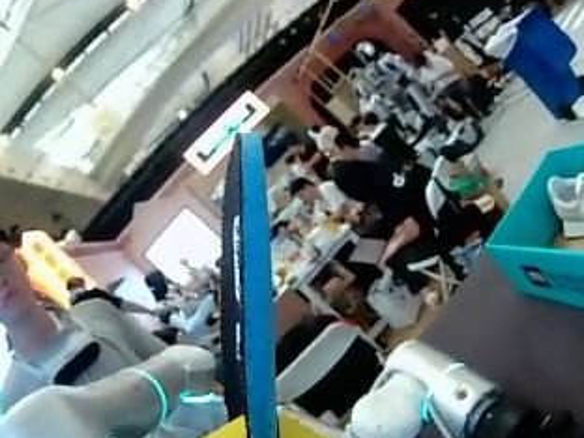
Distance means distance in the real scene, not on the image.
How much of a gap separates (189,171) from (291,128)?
2.099 m

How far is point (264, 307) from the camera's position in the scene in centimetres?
9.5

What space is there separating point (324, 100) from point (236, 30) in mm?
2088

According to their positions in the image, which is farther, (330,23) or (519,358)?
(330,23)

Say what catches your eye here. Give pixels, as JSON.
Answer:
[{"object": "insole", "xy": [246, 262]}]

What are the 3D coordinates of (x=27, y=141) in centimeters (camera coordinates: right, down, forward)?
(-389.7, -130.1, 486.4)

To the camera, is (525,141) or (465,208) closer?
(465,208)

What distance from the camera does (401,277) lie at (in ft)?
7.469

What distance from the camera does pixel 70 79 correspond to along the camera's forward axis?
4889mm

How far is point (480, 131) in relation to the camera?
410.4cm

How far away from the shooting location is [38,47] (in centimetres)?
397.7

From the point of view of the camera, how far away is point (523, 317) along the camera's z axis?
2.171 feet

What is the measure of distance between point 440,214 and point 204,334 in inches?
77.77

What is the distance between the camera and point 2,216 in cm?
503.7

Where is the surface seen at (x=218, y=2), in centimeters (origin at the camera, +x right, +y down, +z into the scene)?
(-117.3, -372.7, 592.4)

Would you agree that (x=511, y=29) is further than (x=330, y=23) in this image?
No

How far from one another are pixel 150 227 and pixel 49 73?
3.637m

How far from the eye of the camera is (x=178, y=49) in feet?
20.127
